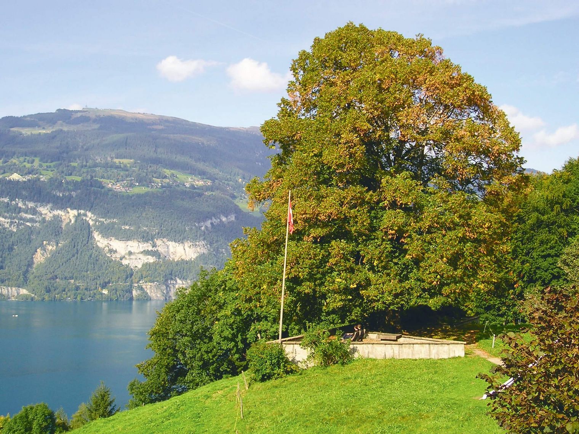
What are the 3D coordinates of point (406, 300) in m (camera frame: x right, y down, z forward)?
(5.74, 4.09, 28.50)

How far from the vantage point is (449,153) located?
29688 millimetres

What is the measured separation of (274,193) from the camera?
34250 mm

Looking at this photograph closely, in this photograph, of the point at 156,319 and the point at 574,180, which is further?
the point at 156,319

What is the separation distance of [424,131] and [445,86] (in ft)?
8.09

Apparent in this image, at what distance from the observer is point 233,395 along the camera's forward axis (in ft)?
82.1

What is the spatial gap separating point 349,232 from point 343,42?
11.3 m

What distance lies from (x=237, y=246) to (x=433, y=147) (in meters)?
12.6

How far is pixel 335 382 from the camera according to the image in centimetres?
2394

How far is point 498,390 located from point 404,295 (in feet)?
53.9

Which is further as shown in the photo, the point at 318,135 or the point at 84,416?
the point at 84,416

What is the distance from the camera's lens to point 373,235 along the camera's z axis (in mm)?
29016

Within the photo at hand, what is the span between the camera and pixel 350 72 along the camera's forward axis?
3161cm

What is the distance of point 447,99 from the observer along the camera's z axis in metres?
29.6

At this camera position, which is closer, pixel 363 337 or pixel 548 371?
pixel 548 371

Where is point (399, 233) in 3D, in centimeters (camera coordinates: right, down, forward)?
(539, 79, 2842)

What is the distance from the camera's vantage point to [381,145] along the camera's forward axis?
102 ft

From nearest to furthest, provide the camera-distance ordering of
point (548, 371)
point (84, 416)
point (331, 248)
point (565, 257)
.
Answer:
point (548, 371), point (331, 248), point (565, 257), point (84, 416)

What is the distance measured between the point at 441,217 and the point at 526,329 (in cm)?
1640

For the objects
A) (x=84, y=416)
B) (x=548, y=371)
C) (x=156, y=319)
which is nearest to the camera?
(x=548, y=371)

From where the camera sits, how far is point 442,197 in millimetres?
28406

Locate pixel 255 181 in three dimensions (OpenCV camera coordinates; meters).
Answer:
(-2.12, -2.17, 35.78)

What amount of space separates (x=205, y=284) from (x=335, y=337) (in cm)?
2275
